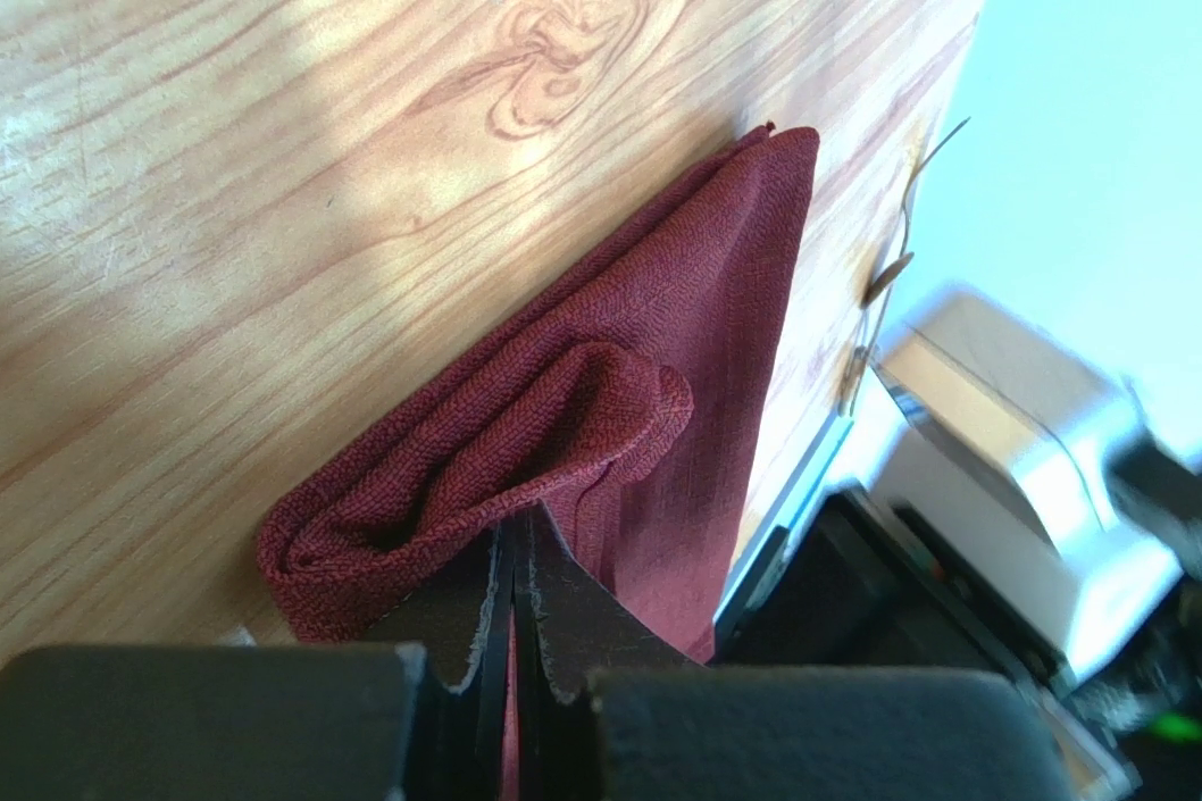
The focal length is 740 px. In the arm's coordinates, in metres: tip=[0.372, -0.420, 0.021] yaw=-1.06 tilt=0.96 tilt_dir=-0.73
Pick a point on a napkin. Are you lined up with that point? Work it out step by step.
Napkin: at (515, 435)
Where the gripper would land if lowered vertically: (482, 494)
Gap right in the picture ≈ -0.004 m
Gap up in the picture ≈ 0.022 m
Picture right, in the arm's axes = (cos(yaw), sin(yaw)) = (cos(-1.06), sin(-1.06)) = (0.489, -0.872)
Picture up, in the arm's axes = (-sin(yaw), cos(yaw)) = (0.872, 0.489)
Move = gap right * picture right + gap up * picture up = -0.004 * (0.489, -0.872) + 0.022 * (0.872, 0.489) = (0.017, 0.014) m
New position = tip + move = (0.372, -0.420) + (0.017, 0.014) = (0.389, -0.406) m
Length of the move = sqrt(0.017^2 + 0.014^2) = 0.022 m
Lined up (within 0.02 m)? 0.022 >= 0.02, so no
